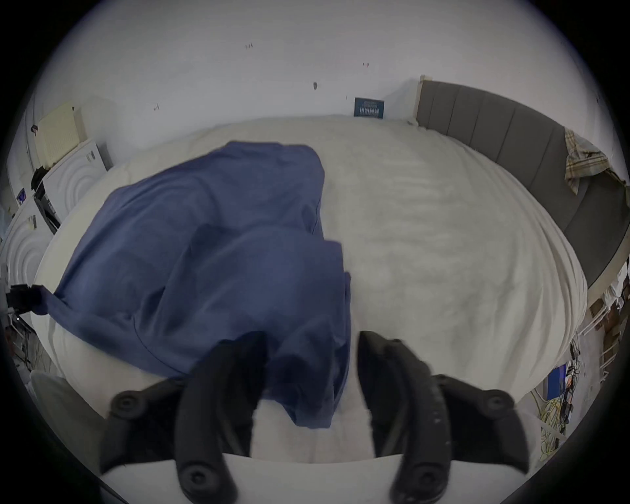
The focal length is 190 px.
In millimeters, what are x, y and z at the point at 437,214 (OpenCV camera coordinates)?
(191, -59, 247)

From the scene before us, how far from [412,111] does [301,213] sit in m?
1.140

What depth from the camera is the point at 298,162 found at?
31.2cm

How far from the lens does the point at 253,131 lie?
0.555 meters

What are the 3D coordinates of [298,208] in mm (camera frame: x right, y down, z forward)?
(-22, -56, 233)

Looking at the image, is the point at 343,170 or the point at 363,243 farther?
the point at 343,170

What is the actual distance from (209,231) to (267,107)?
0.963 m

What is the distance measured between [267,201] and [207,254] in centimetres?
11.0

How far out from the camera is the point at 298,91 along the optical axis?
0.748 m

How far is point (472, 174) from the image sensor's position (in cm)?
33.8

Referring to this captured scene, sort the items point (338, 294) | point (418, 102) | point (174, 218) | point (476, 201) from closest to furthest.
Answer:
point (338, 294)
point (174, 218)
point (476, 201)
point (418, 102)

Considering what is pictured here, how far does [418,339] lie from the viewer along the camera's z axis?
13.9cm

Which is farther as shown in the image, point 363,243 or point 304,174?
point 304,174

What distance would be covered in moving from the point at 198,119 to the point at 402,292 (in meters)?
1.272

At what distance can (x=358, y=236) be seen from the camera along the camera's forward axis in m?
0.219

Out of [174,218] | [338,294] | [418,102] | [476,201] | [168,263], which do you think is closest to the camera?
[338,294]

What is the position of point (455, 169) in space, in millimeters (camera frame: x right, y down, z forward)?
(349, -208, 349)

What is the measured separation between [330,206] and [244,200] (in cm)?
12.7

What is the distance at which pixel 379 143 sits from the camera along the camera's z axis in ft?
1.417

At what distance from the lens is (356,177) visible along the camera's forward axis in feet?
1.001

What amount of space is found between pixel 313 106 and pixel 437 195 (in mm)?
911

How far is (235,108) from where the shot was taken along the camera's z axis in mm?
769

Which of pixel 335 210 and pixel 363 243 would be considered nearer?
pixel 363 243
